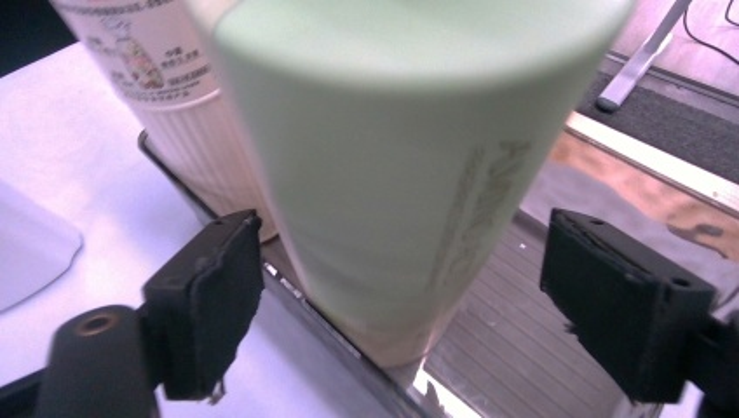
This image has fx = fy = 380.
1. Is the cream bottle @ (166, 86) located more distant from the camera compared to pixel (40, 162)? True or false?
false
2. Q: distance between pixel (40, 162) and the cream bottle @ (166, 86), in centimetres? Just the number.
22.9
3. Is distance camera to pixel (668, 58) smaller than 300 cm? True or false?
true
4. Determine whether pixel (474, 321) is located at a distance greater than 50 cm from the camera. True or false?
false
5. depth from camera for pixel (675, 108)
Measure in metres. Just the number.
1.178
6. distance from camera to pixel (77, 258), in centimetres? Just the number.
23.9
